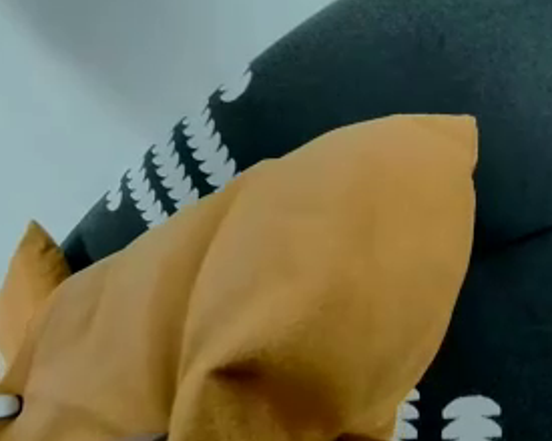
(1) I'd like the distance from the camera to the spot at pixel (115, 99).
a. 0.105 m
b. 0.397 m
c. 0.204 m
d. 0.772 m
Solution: b
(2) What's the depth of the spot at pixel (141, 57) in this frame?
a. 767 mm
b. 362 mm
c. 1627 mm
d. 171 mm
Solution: b
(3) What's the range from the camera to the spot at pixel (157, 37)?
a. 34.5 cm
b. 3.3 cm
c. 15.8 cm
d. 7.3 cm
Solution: a
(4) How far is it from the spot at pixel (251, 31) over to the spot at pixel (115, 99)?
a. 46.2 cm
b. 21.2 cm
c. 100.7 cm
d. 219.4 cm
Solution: b
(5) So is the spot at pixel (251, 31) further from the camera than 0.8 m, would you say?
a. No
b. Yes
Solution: a
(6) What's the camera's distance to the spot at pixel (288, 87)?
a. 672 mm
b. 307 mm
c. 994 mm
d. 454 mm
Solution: b
